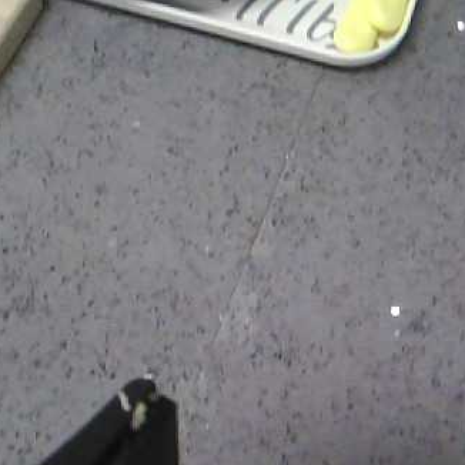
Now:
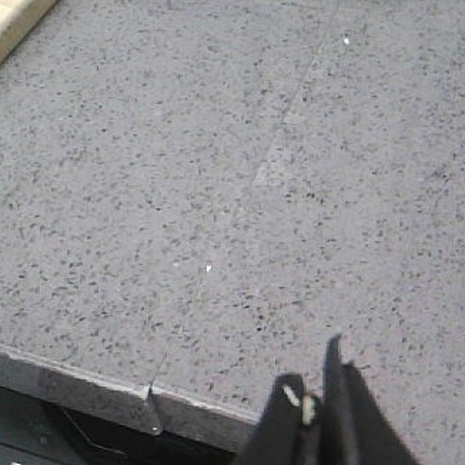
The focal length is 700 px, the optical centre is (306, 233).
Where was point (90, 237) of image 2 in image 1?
[39, 415]
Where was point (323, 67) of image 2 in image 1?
[295, 177]
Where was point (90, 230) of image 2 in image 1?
[39, 405]
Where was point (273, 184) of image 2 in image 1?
[237, 341]
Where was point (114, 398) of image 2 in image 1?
out of view
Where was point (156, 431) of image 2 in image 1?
out of view
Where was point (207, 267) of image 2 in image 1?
hidden
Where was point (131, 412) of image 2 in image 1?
out of view
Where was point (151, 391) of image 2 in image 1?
out of view
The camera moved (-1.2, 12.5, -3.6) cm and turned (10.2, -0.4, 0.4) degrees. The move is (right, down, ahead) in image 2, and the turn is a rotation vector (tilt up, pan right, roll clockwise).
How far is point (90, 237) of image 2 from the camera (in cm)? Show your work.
In image 1: (39, 415)
Lens distortion: small
Without the rotation = (39, 415) rotated by (-10.2, 0.4, -0.4) degrees = (29, 557)
Parallax in y = 557 - 237 = 320 px
Pixels from centre = 557 - 233 = 324 px
Depth = (focal length * move down - pixels from centre * move ahead) / parallax = (700 * 12.5 - 324 * (-3.6)) / 320 = (8750 - (-1166.4)) / 320 = 9916.4 / 320 = 31.0 cm
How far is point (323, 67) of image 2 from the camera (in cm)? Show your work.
In image 1: (295, 177)
Lens distortion: small
Without the rotation = (295, 177) rotated by (-10.2, 0.4, -0.4) degrees = (300, 302)
Parallax in y = 302 - 67 = 235 px
Pixels from centre = 302 - 233 = 69 px
Depth = (focal length * move down - pixels from centre * move ahead) / parallax = (700 * 12.5 - 69 * (-3.6)) / 235 = (8750 - (-248.4)) / 235 = 8998.4 / 235 = 38.3 cm
